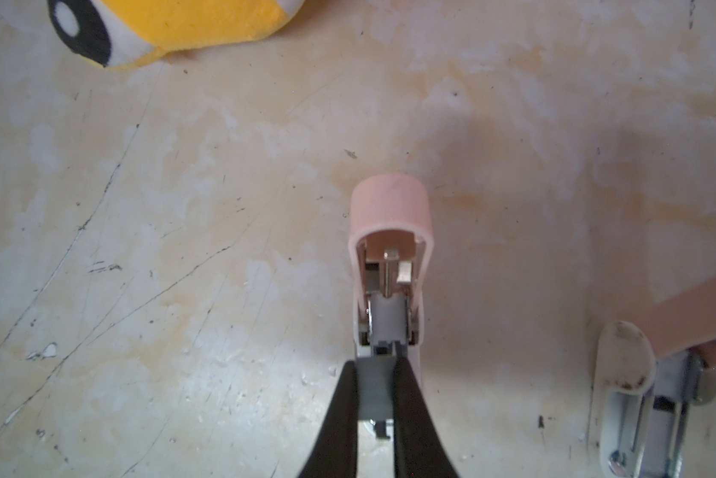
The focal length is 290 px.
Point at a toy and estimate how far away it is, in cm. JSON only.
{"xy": [168, 5], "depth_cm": 9.8}
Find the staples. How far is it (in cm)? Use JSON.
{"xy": [374, 394], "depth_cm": 8.5}
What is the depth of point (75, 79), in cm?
14.7
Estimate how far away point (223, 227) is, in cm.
14.0
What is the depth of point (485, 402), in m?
0.131
